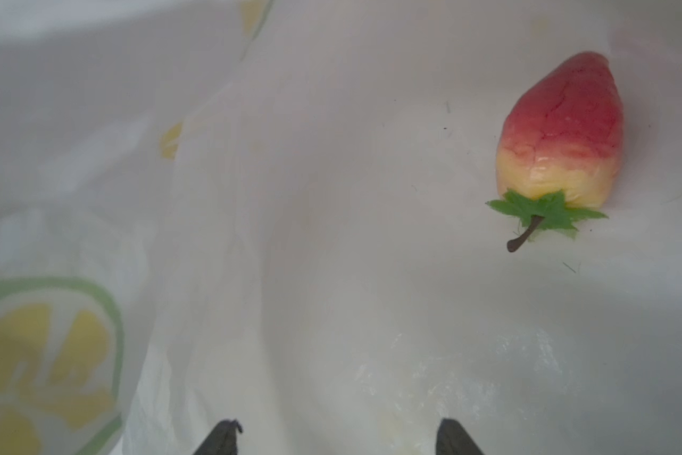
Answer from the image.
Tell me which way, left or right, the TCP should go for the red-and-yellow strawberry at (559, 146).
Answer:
Should be right.
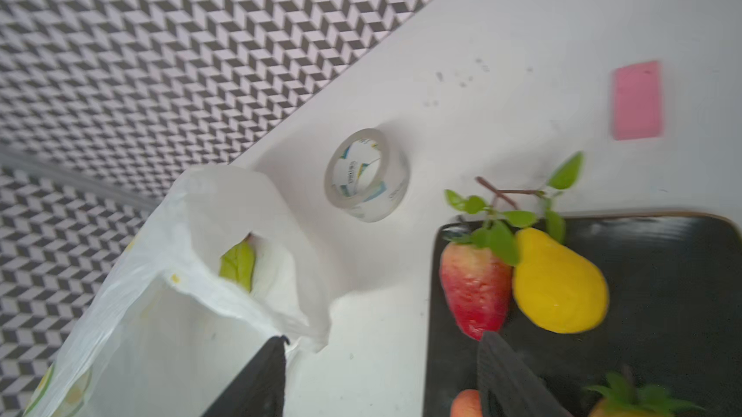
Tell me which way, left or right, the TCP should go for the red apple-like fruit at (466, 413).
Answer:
Should be right.
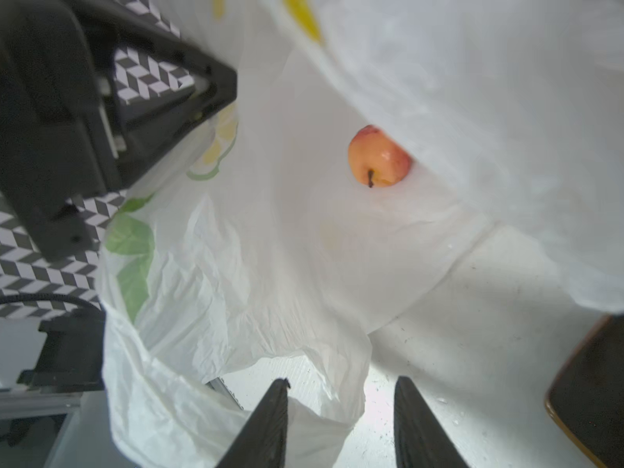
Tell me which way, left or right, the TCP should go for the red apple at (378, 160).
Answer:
Should be right.
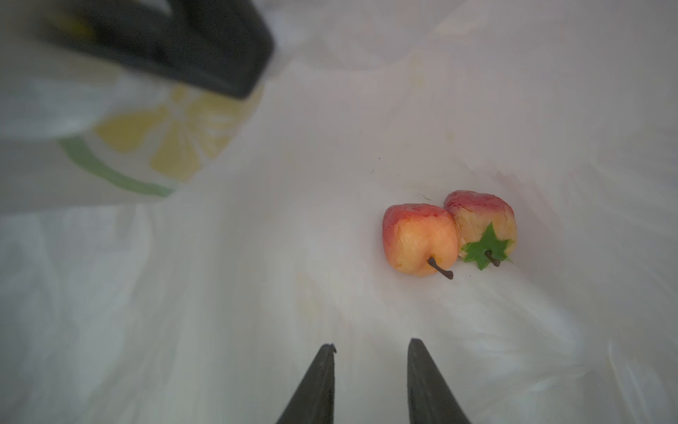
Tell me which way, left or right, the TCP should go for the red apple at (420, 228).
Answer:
Should be right.
